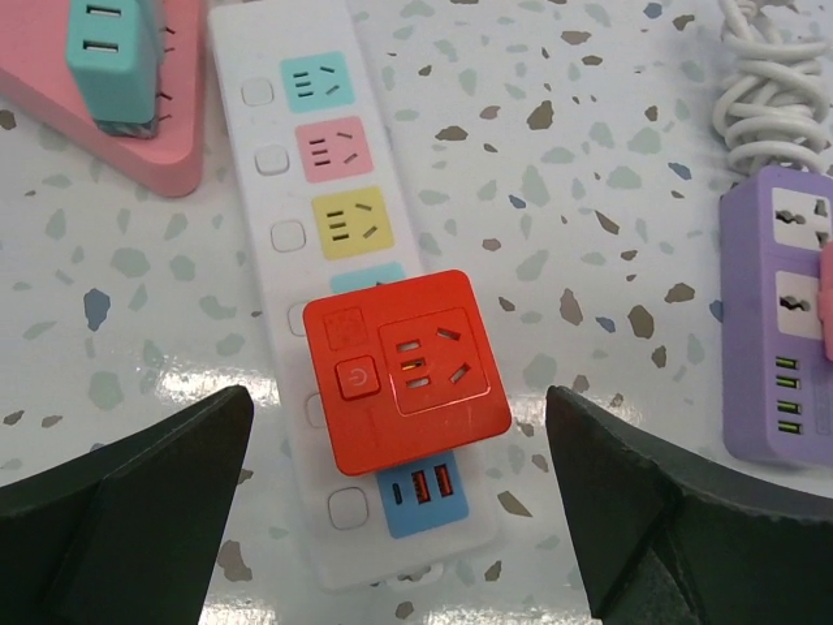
| the white power strip at pixel (331,231) lateral offset from jaws | left 4 cm |
| the purple power strip at pixel (776,371) lateral offset from jaws | right 18 cm |
| the red cube socket fingertip range | 2 cm |
